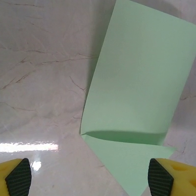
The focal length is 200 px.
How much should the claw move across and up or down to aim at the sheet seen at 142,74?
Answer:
right 4.8 centimeters, up 1.3 centimeters
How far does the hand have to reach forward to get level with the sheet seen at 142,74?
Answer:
9.5 centimeters
